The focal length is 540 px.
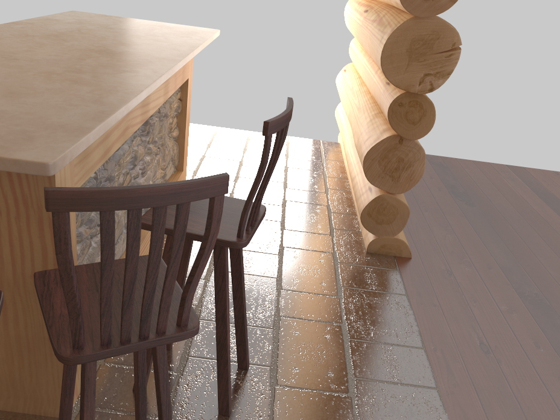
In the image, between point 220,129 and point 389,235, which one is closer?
point 389,235

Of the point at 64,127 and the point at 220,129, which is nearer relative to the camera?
the point at 64,127

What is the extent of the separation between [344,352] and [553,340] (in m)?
1.30

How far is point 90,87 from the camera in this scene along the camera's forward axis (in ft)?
6.83

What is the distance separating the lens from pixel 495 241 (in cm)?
429

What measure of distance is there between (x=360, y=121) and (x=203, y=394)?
8.12 feet

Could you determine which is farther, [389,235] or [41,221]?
[389,235]

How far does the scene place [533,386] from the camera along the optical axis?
9.02 ft

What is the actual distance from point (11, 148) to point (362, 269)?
8.55 feet

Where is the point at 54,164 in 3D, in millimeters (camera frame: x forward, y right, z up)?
(1364, -581, 117)

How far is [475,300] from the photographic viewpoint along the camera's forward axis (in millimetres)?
3431

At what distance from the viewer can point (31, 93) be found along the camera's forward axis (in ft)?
6.25

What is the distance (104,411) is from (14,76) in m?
1.41

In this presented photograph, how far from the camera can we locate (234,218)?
2.11 metres

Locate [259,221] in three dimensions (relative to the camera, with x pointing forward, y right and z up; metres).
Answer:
(2.12, -0.08, -0.04)

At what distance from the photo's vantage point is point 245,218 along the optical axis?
76.2 inches

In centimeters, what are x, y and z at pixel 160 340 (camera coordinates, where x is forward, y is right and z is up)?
(141, -31, -34)

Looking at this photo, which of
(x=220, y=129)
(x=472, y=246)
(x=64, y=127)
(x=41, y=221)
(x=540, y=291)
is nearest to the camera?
(x=64, y=127)

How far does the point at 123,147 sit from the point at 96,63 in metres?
0.44

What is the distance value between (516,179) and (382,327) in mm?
3544

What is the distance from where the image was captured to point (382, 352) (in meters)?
2.83

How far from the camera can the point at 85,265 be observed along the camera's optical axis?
167cm

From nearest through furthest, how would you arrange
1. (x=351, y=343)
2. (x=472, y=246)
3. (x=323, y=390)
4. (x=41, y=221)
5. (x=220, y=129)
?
1. (x=41, y=221)
2. (x=323, y=390)
3. (x=351, y=343)
4. (x=472, y=246)
5. (x=220, y=129)
